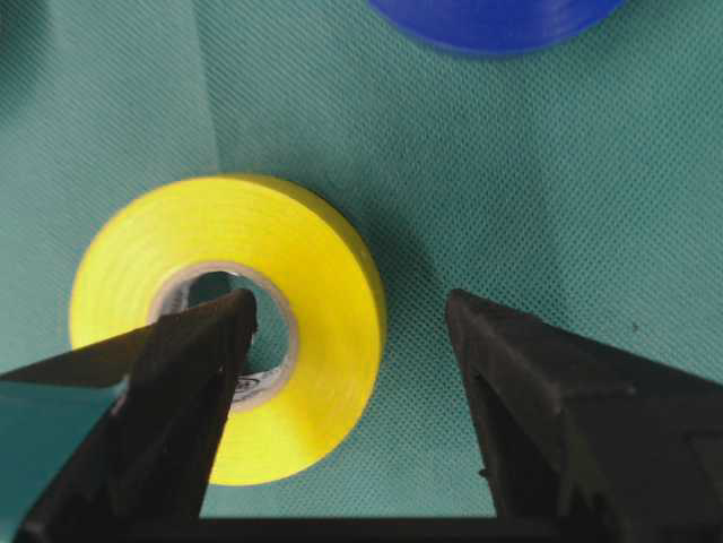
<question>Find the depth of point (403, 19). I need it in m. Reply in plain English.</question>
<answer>From the lens, point (403, 19) is about 0.151 m away.</answer>
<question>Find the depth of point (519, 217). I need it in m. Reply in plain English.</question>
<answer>From the lens, point (519, 217) is about 0.172 m away.</answer>
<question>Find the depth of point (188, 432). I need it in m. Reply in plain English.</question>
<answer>From the lens, point (188, 432) is about 0.126 m away.</answer>
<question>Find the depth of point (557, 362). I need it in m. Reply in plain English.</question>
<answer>From the lens, point (557, 362) is about 0.103 m away.</answer>
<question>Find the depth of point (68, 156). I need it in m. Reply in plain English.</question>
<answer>From the lens, point (68, 156) is about 0.183 m away.</answer>
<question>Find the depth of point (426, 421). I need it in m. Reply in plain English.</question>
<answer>From the lens, point (426, 421) is about 0.185 m away.</answer>
